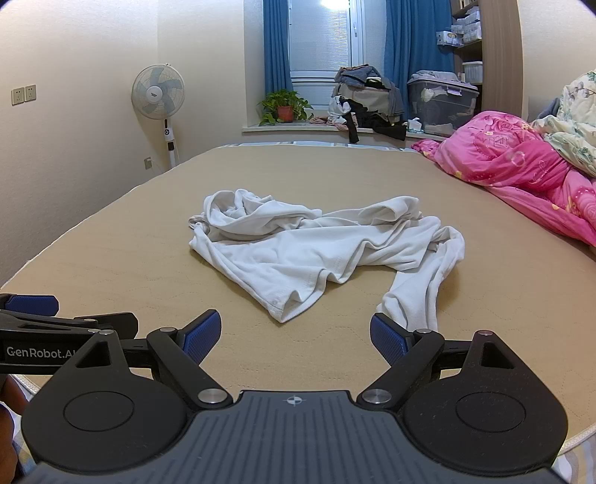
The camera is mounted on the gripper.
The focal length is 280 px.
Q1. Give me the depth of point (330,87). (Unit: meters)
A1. It's about 2.26 metres away.

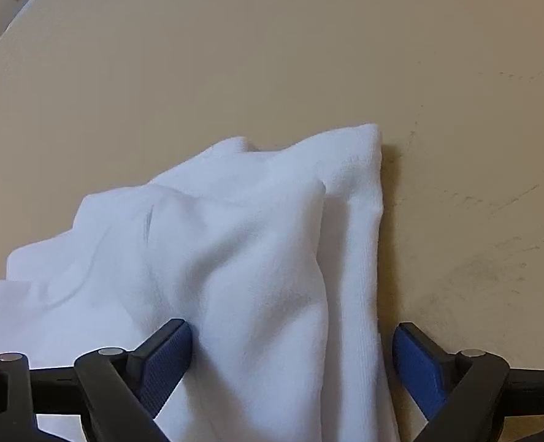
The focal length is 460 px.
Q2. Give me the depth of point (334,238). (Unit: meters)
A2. It's about 0.15 metres away.

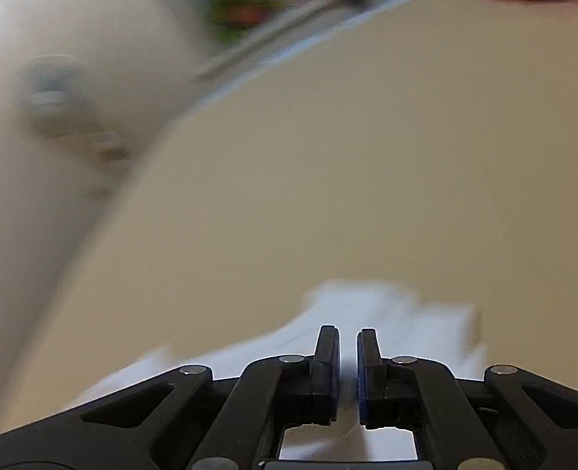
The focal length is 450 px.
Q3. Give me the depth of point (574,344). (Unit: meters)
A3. It's about 0.26 metres away.

